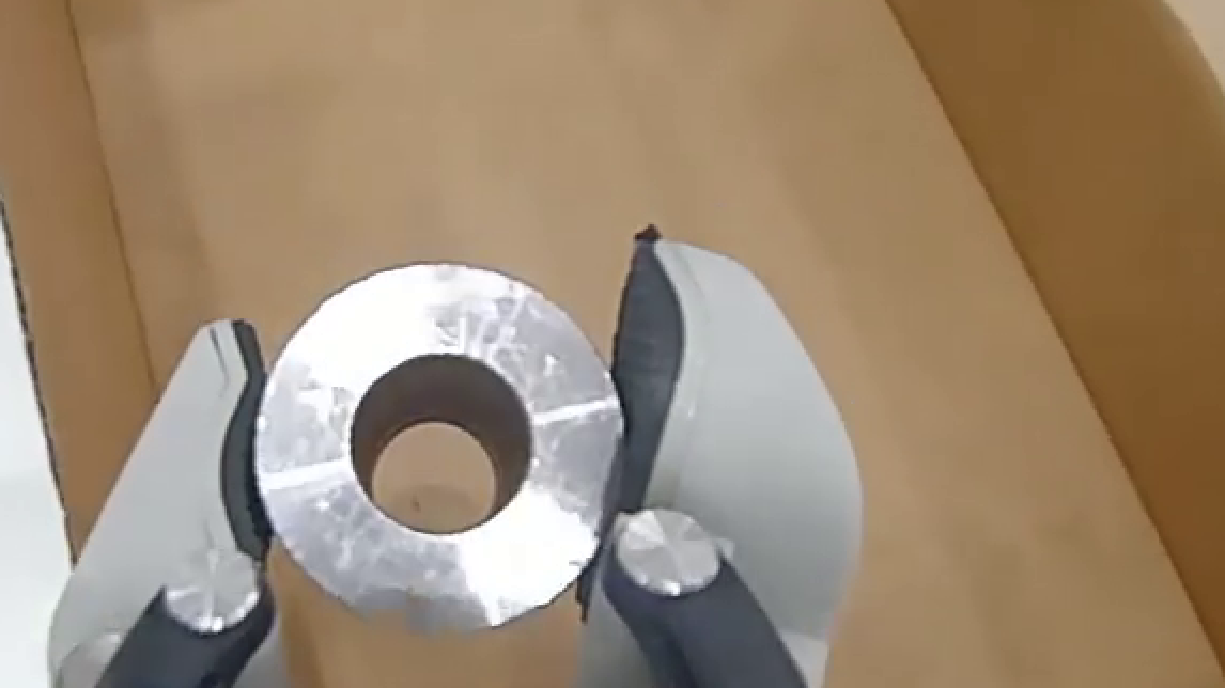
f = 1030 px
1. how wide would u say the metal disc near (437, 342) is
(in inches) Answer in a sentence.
To grasp the metal disc near (437, 342), the gripper must open about 1.5 in.
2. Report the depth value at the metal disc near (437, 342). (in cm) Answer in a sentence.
The metal disc near (437, 342) sits 11.2 cm from the camera.
